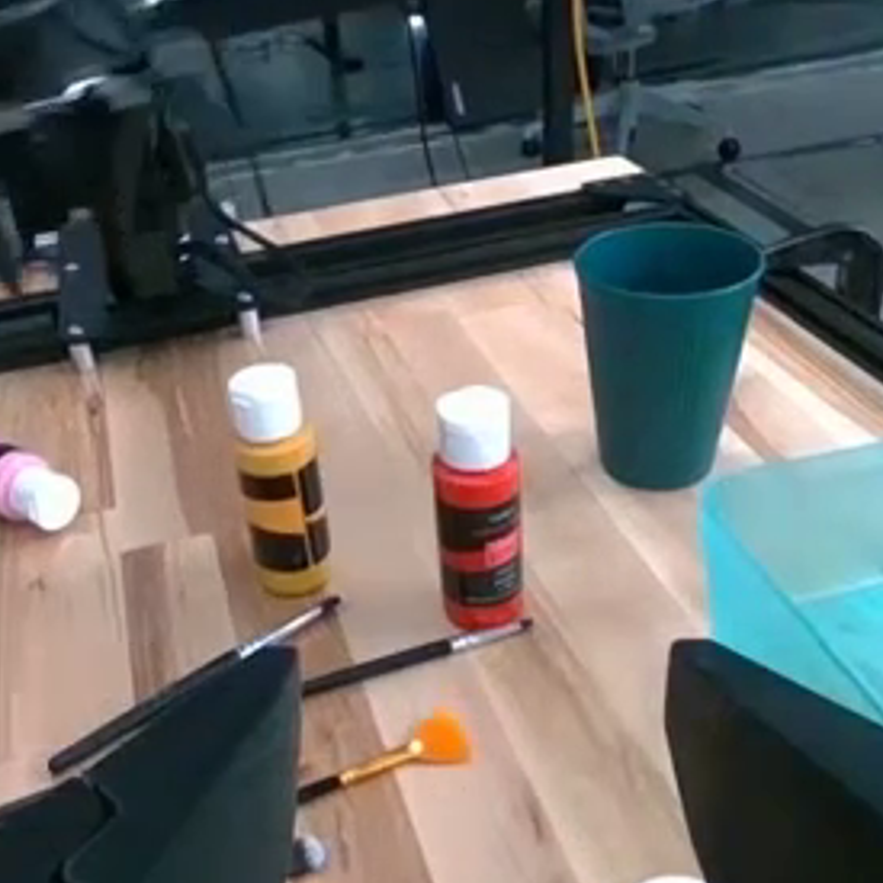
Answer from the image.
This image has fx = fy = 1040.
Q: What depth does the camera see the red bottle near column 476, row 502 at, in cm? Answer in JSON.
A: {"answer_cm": 39.0}
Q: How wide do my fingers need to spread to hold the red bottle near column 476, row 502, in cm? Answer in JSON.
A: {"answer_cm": 3.3}
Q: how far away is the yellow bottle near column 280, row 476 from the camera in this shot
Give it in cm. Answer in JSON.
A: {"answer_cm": 42.0}
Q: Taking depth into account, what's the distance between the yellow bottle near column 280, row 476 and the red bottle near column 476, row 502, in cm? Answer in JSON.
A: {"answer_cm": 8.3}
